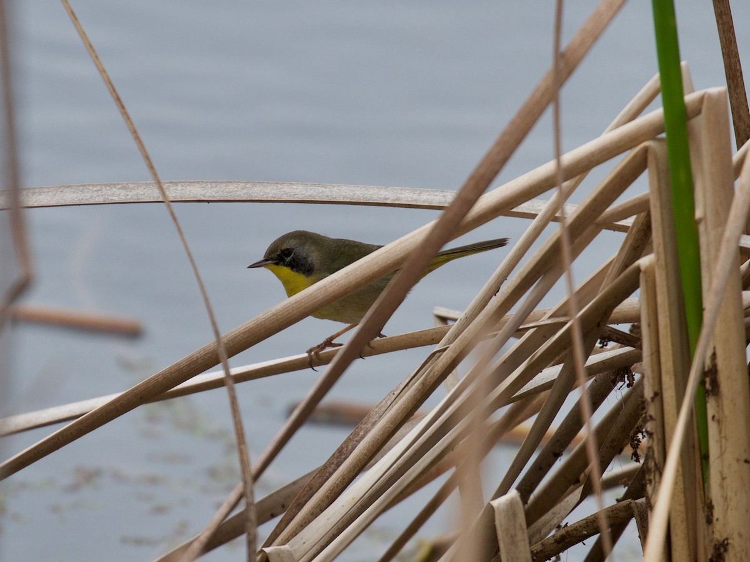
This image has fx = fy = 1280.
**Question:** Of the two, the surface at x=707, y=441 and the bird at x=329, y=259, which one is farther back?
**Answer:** the bird at x=329, y=259

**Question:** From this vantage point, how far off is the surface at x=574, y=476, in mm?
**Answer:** approximately 401 millimetres

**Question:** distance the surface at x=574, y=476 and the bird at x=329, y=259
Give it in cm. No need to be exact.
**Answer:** approximately 22 centimetres

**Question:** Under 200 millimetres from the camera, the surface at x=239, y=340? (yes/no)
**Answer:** no

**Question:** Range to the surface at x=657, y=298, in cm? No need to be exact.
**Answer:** approximately 33 centimetres

